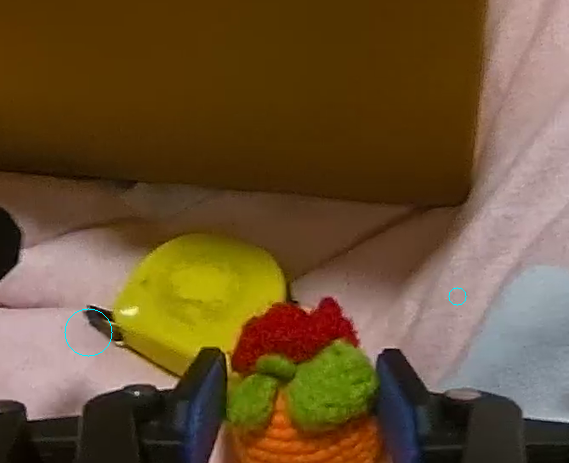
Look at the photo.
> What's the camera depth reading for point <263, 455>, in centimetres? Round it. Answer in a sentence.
Point <263, 455> appears at a camera distance of 14 centimeters.
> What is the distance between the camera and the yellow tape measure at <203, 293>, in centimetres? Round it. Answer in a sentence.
The picture puts the yellow tape measure at <203, 293> at a depth of 20 centimeters.
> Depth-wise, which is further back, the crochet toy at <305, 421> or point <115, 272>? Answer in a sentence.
For the crochet toy at <305, 421> versus point <115, 272>, the deeper object is point <115, 272>.
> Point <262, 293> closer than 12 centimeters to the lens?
no
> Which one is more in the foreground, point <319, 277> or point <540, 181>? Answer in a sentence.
In the depth comparison of point <319, 277> and point <540, 181>, the closer one is point <540, 181>.
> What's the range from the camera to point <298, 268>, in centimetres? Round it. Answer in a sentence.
The scene depth at point <298, 268> is 22 centimeters.
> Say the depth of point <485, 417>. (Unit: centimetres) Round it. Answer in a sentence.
The scene depth at point <485, 417> is 9 centimeters.
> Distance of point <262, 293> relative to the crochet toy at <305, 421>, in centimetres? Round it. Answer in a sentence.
Measured in 3D, the distance from the crochet toy at <305, 421> to point <262, 293> is 7 centimeters.
